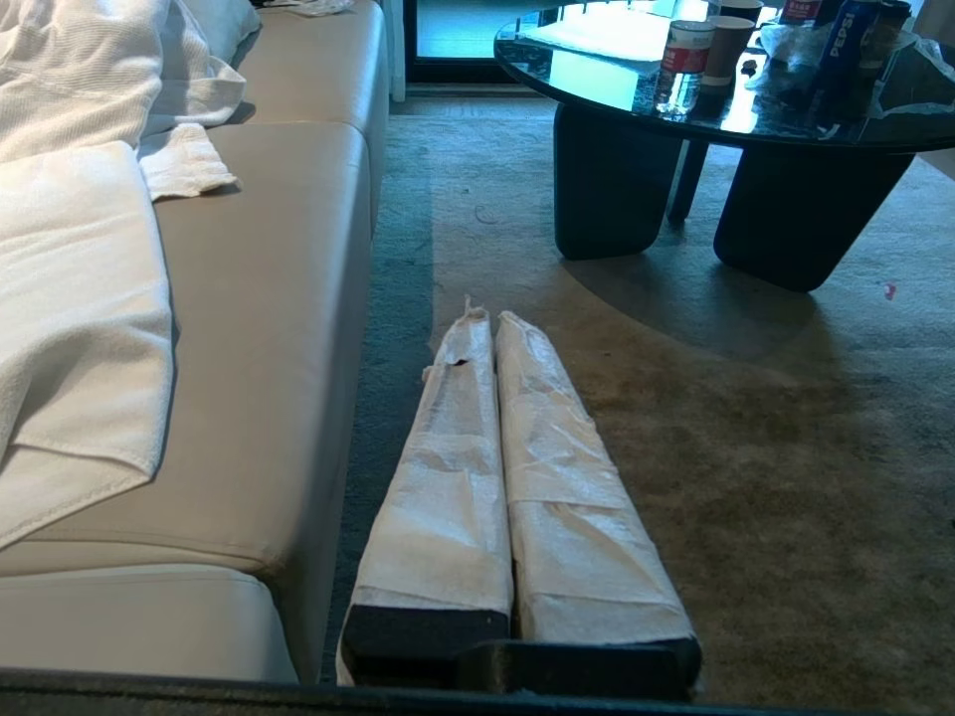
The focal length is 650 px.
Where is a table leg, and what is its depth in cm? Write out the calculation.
Pixel: (808, 195)
Opposite edges: (733, 180), (863, 226)
Span in the image = √((863 − 733)² + (226 − 180)²) = 138 px
Real span ≈ 27.2 cm
Distance from the camera = focal length × real span ÷ span in the image = 650 × 27.2 ÷ 138 = 128.1 cm
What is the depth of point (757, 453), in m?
1.082
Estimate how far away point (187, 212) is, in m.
0.726
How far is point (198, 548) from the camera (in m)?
0.415
